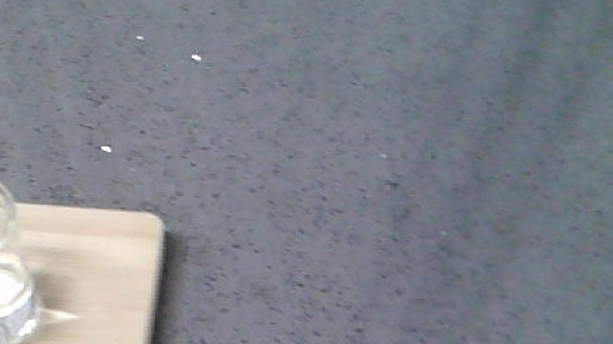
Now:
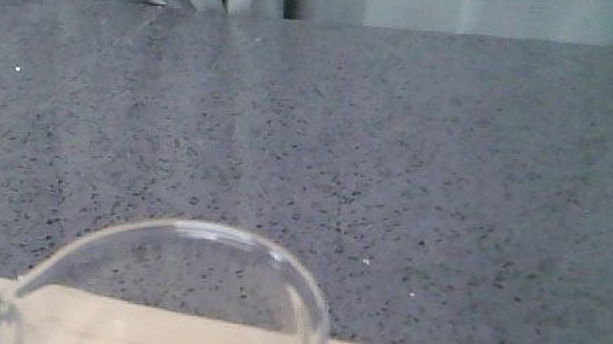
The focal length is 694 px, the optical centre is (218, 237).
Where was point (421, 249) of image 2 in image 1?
[141, 136]
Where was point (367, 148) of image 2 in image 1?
[115, 57]
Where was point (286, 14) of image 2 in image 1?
out of view
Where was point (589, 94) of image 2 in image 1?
out of view
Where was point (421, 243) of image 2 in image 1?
[141, 132]
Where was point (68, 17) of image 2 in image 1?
out of view
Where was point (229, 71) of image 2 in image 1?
out of view
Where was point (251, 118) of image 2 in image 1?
[30, 35]
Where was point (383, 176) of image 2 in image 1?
[124, 81]
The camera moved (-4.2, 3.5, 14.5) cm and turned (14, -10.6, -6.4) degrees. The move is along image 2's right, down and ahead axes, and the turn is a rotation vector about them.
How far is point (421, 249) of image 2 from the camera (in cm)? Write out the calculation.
Same point in image 1: (141, 136)
Lens distortion: small
With the camera's turn undone = (141, 136) rotated by (-14, 10.6, 6.4) degrees = (272, 306)
Shift in x = 272 - 421 = -149 px
Pixels from centre = 272 - 218 = 54 px
Depth = (focal length * move right - pixels from centre * move ahead) / shift = (694 * (-4.2) - 54 * 14.5) / (-149) = (-2914.8 - 783) / (-149) = -3697.8 / (-149) = 24.8 cm
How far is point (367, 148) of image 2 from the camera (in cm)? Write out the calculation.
Same point in image 1: (115, 57)
Lens distortion: small
With the camera's turn undone = (115, 57) rotated by (-14, 10.6, 6.4) degrees = (256, 228)
Shift in x = 256 - 367 = -111 px
Pixels from centre = 256 - 218 = 38 px
Depth = (focal length * move right - pixels from centre * move ahead) / shift = (694 * (-4.2) - 38 * 14.5) / (-111) = (-2914.8 - 551) / (-111) = -3465.8 / (-111) = 31.2 cm
